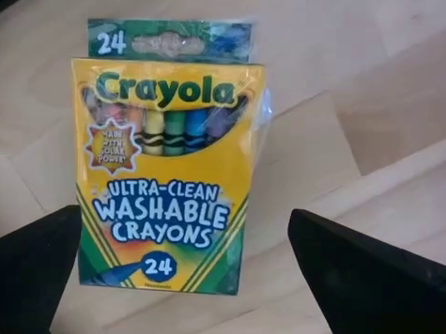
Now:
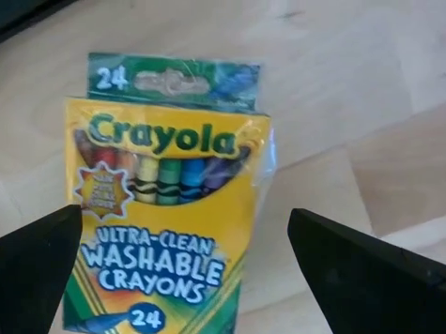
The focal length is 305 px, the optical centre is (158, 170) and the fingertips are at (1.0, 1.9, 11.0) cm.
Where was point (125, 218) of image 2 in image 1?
[134, 171]
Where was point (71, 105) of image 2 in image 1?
[78, 65]
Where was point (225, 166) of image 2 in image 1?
[226, 115]
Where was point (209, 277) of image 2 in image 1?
[216, 221]
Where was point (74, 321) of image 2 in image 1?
[90, 275]
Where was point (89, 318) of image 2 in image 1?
[105, 271]
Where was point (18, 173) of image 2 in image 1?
[22, 144]
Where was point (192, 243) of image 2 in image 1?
[199, 190]
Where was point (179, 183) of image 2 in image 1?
[184, 134]
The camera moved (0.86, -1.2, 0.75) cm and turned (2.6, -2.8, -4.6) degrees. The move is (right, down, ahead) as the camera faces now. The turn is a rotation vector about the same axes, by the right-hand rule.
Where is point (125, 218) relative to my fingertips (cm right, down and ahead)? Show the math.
In image 1: (134, 171)
Lens distortion: small
With the camera's turn undone = (134, 171) rotated by (-2.6, 2.8, 4.6) degrees = (148, 183)
Shift in y = 183 - 218 = -35 px
Pixels from centre = 183 - 170 = 13 px
Depth = (focal length * move down - pixels from centre * move ahead) / shift = (305 * (-1.2) - 13 * 0.75) / (-35) = (-366 - 9.75) / (-35) = -375.75 / (-35) = 10.7 cm
Right of the camera = (x - centre x) * depth / focal length = (125 - 158) * 10.7 / 305 = -1.2 cm
Down from the camera = (y - centre y) * depth / focal length = (218 - 170) * 10.7 / 305 = 1.7 cm
Offset = (right, down, depth) - fingertips = (-1.2, 1.7, 10.7) - (1.0, 1.9, 11.0) = (-2.2, -0.2, -0.3) cm
Between the fingers? maybe
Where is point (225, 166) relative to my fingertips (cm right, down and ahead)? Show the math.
In image 1: (226, 115)
Lens distortion: small
With the camera's turn undone = (226, 115) rotated by (-2.6, 2.8, 4.6) degrees = (245, 135)
Shift in y = 135 - 166 = -31 px
Pixels from centre = 135 - 170 = -35 px
Depth = (focal length * move down - pixels from centre * move ahead) / shift = (305 * (-1.2) - (-35) * 0.75) / (-31) = (-366 - (-26.25)) / (-31) = -339.75 / (-31) = 11.0 cm
Right of the camera = (x - centre x) * depth / focal length = (225 - 158) * 11.0 / 305 = 2.4 cm
Down from the camera = (y - centre y) * depth / focal length = (166 - 170) * 11.0 / 305 = -0.1 cm
Offset = (right, down, depth) - fingertips = (2.4, -0.1, 11.0) - (1.0, 1.9, 11.0) = (1.4, -2.0, 0.0) cm
Between the fingers? no
